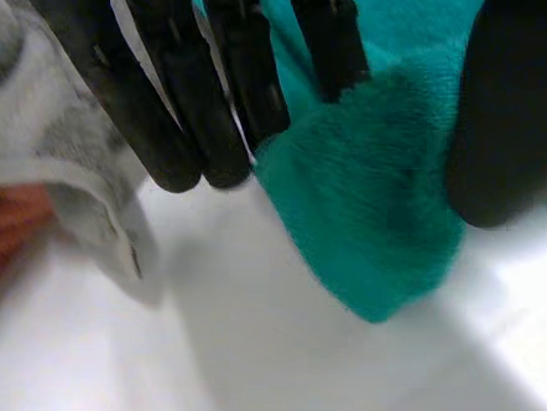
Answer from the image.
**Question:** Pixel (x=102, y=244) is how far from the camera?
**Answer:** ~7.4 in.

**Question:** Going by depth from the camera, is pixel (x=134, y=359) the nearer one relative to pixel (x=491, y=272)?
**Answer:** No.

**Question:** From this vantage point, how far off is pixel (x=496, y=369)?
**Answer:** ~4.8 in.

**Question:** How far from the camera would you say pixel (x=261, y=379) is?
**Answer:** ~6.1 in.

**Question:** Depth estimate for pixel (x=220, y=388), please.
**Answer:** ~6.3 in.

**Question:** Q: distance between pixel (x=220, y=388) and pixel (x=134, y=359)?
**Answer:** ~1.7 in.

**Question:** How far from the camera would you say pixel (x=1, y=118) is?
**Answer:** ~7.5 in.

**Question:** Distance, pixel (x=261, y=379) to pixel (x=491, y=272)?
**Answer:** ~3.1 in.

